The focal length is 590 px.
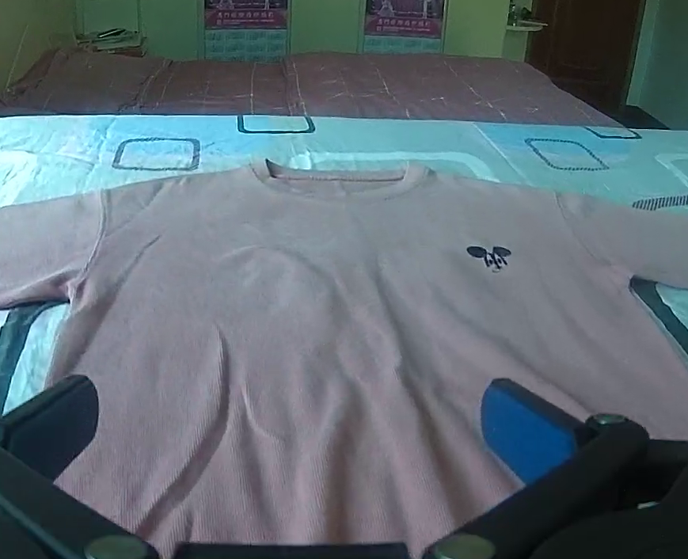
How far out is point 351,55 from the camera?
2.077 m

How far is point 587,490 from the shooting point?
76 millimetres

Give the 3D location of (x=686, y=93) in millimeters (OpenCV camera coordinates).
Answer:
(2046, -1050, 2945)

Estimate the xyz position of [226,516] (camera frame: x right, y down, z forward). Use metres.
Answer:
(-0.061, 0.128, 0.296)

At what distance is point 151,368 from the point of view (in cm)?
37.9

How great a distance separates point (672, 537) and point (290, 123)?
797 mm

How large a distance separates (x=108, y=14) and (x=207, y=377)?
2.517 metres

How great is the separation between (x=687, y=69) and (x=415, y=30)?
67.41 inches

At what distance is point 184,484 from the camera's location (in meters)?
0.310

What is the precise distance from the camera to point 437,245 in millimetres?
557

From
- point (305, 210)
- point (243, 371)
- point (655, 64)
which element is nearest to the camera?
point (243, 371)

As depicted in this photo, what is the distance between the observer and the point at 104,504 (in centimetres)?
28.7

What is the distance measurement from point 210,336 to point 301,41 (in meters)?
2.424

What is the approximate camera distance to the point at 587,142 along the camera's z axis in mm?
850

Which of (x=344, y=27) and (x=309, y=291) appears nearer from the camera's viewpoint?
(x=309, y=291)

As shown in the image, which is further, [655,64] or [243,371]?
[655,64]

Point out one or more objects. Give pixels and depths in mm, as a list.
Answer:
- pink long-sleeved knit sweatshirt [323, 323]: 444 mm

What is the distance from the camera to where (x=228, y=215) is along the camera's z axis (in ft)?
1.876
